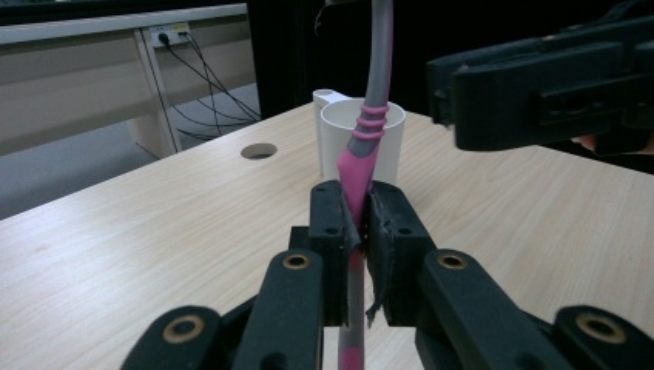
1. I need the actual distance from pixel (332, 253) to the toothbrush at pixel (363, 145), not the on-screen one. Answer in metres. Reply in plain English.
Measured in 3D, the distance from pixel (332, 253) to the toothbrush at pixel (363, 145) is 0.029m.
